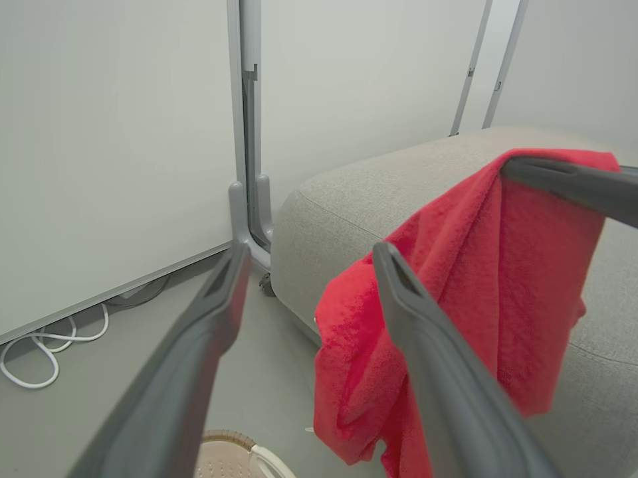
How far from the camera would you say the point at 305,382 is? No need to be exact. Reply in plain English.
Roughly 62 cm from the viewpoint.

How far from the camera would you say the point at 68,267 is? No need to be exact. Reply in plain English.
Roughly 60 cm from the viewpoint.

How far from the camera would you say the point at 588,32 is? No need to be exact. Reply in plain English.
Roughly 99 cm from the viewpoint.

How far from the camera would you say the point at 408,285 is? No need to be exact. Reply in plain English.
Roughly 8 cm from the viewpoint.

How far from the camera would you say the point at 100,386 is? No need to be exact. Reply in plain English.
Roughly 59 cm from the viewpoint.

